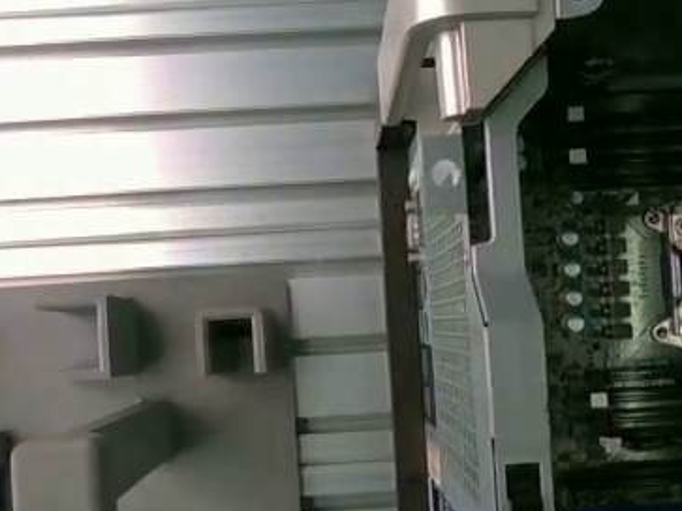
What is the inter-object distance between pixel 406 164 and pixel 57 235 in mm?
180

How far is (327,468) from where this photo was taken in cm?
37.1

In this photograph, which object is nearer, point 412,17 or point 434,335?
point 412,17

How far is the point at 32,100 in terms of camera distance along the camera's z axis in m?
0.387

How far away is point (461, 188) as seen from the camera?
229mm

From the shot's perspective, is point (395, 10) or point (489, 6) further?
point (395, 10)

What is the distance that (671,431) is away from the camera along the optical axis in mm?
355

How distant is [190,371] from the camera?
36.9 cm

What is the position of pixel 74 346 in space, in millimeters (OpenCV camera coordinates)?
(-133, 46, 368)

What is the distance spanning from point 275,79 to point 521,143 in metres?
0.129

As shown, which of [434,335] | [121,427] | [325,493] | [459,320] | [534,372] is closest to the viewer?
[534,372]

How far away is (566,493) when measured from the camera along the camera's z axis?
1.156 feet

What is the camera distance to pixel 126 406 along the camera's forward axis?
36.6 centimetres

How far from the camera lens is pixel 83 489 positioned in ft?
0.745

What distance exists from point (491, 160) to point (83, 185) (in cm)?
23.4

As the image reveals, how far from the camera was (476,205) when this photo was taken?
0.231 meters

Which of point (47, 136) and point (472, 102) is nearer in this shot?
point (472, 102)

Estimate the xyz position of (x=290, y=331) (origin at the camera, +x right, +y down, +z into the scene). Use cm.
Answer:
(-2.6, 3.9, 37.7)

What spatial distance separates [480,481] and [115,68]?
0.922 ft

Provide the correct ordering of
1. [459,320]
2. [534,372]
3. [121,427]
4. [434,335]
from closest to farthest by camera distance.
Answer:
[534,372]
[459,320]
[121,427]
[434,335]

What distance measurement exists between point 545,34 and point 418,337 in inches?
6.92

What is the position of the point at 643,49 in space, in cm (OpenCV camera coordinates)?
(12.4, -8.4, 31.0)

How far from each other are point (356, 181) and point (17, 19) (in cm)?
19.4
